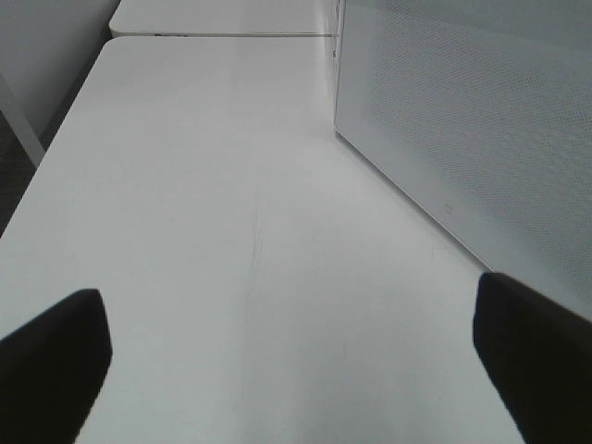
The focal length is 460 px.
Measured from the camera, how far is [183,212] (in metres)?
0.473

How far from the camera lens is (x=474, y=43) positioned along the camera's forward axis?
1.081 feet

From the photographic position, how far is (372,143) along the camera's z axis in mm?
493

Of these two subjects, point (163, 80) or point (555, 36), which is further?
point (163, 80)

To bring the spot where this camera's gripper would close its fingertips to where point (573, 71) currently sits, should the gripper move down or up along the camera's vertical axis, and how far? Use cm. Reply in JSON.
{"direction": "up", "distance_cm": 11.0}

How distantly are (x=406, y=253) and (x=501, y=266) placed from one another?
0.081 metres

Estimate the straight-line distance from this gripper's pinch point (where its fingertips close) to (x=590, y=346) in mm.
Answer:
66

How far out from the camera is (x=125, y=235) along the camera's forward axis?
453mm

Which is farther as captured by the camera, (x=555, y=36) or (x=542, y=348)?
(x=555, y=36)

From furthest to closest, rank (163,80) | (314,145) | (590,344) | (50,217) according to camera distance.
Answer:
(163,80)
(314,145)
(50,217)
(590,344)

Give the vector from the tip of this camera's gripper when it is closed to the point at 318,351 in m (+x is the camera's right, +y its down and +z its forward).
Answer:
(0.020, 0.088, 0.248)

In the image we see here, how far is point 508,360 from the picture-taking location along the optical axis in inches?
4.21

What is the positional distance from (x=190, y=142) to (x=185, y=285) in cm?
19.9

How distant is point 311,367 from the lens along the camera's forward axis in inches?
14.15

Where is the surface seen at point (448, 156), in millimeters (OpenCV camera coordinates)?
(134, -39, 399)

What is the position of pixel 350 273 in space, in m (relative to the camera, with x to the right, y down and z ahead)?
(0.051, 0.066, 0.418)

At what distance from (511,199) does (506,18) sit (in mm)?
134

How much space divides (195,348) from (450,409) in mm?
201

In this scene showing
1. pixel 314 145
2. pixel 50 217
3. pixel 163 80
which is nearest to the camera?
pixel 50 217

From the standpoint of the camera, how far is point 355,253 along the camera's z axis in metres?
0.432

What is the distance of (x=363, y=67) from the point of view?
17.86 inches

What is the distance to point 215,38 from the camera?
0.708m

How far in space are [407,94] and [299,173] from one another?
15.0cm

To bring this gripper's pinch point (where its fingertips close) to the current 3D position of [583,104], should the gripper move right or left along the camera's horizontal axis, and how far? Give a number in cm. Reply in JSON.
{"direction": "right", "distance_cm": 17.4}

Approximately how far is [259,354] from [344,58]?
11.93 inches

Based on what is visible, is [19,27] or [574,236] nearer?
[574,236]

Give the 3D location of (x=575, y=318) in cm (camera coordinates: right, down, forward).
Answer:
(5.6, 2.3, 9.1)
